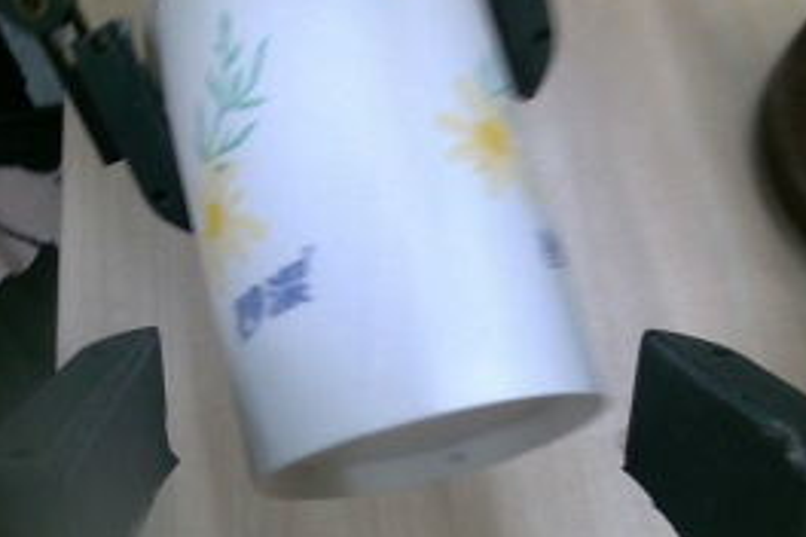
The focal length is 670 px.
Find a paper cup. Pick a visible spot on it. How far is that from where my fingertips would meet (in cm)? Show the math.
Where the fingertips would meet: at (390, 364), depth ≈ 11.2 cm
Paper cup: at (380, 254), depth ≈ 8.2 cm
Forward = object depth − fingertip depth = 8.2 − 11.2 = -3.0 cm
Right of the fingertips ≈ -0.4 cm
Down from the fingertips ≈ -1.5 cm
Total distance = √(forward² + right² + down²) = √((-3.0)² + (-0.4)² + (-1.5)²) = 3.4 cm
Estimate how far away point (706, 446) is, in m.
0.079
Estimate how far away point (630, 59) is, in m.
0.195
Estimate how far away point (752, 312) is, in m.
0.169
